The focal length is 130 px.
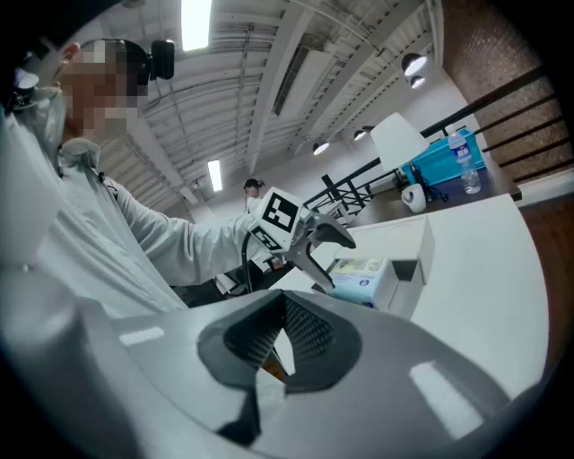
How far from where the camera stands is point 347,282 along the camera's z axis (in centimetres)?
22.9

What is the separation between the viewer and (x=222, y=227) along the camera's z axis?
28.8 centimetres

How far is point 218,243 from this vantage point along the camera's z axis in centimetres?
27.8

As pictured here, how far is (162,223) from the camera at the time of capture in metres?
0.232

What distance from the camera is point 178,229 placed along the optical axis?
0.839 ft

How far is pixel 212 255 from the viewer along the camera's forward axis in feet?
0.908

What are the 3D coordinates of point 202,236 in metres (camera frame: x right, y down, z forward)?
(-0.194, 0.023, 0.279)

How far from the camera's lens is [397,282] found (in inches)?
8.53

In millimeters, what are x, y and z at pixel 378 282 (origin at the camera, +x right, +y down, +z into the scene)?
(144, 91, 183)

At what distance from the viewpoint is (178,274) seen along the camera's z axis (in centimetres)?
24.8

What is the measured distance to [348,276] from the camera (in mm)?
243

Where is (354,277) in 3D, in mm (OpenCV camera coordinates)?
(126, 96, 229)
